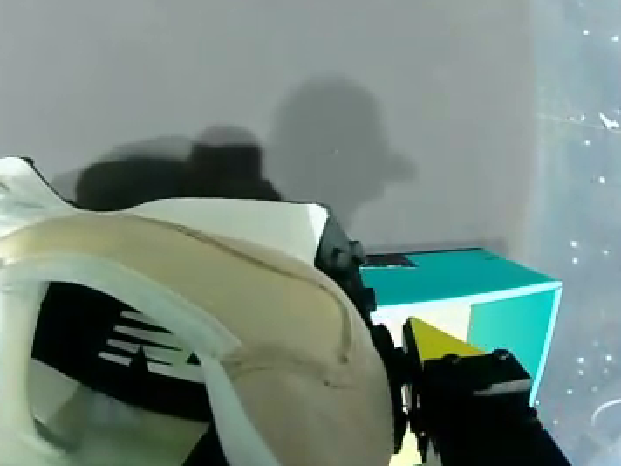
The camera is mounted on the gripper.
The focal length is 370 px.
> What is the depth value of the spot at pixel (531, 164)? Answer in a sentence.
The camera is 41.0cm from the spot at pixel (531, 164).
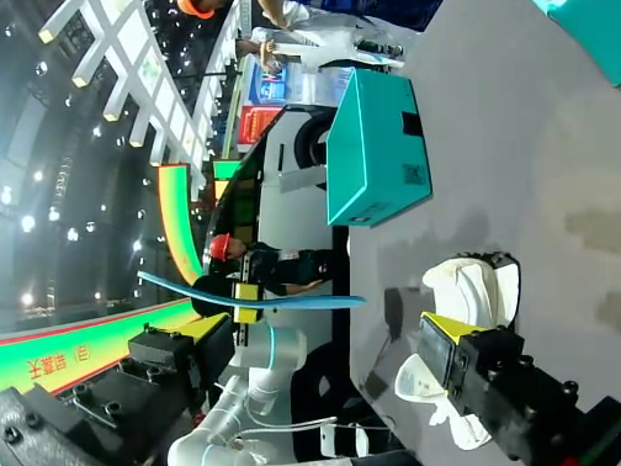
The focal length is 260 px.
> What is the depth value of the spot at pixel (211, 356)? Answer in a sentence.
The camera is 9.2cm from the spot at pixel (211, 356).
